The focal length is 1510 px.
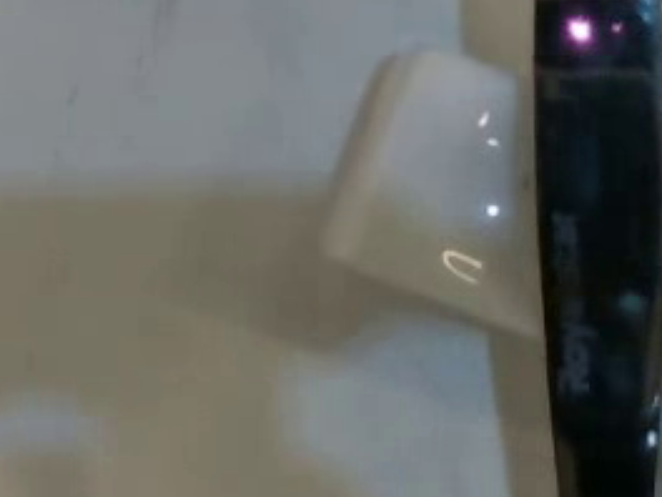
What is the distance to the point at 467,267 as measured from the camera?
21.3 cm

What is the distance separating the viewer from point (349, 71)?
0.726ft

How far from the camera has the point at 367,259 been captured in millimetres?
213

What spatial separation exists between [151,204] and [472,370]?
2.07 inches

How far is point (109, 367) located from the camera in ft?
0.730

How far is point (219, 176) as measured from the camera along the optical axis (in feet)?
0.728

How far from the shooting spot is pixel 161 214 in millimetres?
222

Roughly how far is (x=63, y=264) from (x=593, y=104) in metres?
0.078

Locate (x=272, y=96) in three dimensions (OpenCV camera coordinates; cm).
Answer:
(-0.9, -2.2, 22.2)

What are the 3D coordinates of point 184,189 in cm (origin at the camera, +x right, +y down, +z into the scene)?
(-2.1, -0.9, 22.2)

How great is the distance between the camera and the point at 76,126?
22.2cm

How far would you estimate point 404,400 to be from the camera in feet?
0.729

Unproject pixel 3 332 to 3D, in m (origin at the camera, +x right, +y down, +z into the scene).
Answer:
(-0.049, 0.012, 0.223)

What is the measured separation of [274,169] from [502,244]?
0.113ft

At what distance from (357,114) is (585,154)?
0.034 meters

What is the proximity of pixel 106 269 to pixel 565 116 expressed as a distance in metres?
0.068

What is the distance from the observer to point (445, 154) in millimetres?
214

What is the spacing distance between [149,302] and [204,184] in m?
0.019
